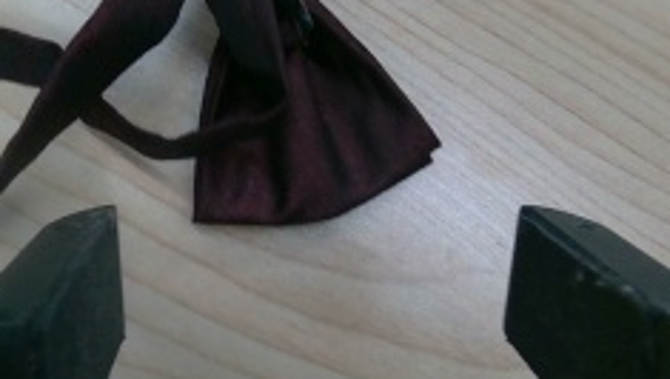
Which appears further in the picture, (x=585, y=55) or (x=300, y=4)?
(x=585, y=55)

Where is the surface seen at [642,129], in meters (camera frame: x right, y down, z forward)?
(0.078, -0.015, 0.169)

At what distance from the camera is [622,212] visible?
167 millimetres

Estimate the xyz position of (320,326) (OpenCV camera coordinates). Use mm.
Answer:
(-4, 34, 152)

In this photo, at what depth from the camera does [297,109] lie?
14.7cm

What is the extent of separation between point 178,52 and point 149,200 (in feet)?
0.121

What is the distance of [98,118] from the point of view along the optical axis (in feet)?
0.478

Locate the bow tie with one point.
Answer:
(292,89)

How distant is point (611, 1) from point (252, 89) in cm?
9.6

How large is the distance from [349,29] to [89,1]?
64 millimetres

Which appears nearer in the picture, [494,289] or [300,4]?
[300,4]

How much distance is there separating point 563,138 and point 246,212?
83 mm

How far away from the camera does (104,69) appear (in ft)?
0.387

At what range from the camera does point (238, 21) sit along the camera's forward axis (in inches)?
5.05

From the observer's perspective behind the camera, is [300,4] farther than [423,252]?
No

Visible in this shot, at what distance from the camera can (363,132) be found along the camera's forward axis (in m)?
0.152

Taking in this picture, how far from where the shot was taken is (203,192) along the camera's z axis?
0.480 feet

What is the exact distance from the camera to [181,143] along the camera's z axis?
5.82 inches
